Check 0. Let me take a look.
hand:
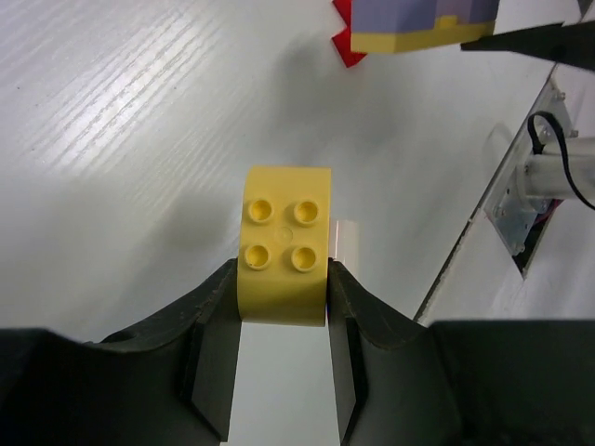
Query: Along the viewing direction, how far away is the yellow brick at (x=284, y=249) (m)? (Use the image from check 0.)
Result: 0.127 m
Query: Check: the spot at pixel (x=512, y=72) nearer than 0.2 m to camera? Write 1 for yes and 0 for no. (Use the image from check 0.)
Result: 0
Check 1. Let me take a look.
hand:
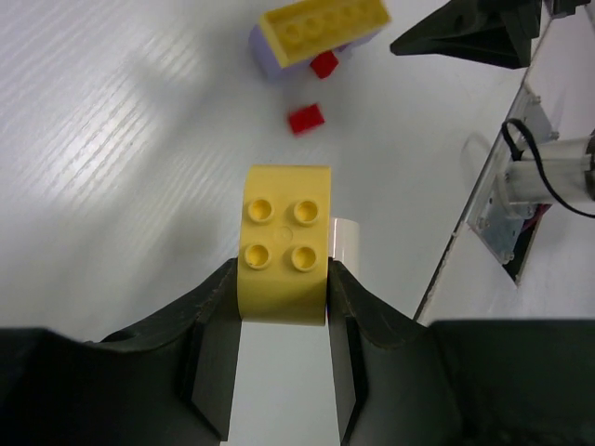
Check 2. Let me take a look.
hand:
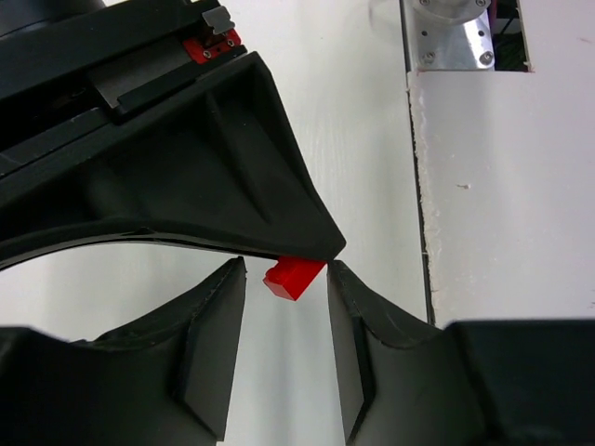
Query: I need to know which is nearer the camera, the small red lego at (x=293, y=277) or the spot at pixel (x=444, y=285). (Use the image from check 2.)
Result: The small red lego at (x=293, y=277)
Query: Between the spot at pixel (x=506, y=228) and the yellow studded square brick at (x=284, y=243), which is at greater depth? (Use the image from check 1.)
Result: The spot at pixel (x=506, y=228)
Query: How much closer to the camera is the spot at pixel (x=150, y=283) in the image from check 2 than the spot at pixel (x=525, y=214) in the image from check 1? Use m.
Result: 0.096 m
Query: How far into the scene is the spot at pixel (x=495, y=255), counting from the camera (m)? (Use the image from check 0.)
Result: 0.392 m
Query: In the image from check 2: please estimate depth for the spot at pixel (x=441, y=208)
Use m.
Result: 0.339 m
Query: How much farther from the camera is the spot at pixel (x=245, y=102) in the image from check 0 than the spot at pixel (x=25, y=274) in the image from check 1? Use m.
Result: 0.046 m
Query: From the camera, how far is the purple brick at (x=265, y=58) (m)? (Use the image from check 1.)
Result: 0.237 m
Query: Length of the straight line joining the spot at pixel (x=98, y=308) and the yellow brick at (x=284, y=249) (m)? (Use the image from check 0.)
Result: 0.122 m
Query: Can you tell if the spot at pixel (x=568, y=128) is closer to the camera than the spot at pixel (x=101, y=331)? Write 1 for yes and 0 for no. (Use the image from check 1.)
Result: 0
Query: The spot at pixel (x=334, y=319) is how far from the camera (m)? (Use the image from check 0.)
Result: 0.110 m
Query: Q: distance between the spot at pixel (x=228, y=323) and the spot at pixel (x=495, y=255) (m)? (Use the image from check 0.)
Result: 0.365 m
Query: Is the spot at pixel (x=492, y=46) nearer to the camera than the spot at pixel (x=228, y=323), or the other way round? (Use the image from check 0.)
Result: The spot at pixel (x=228, y=323)
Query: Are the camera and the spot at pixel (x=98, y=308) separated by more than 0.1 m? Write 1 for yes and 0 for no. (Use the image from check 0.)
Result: 1
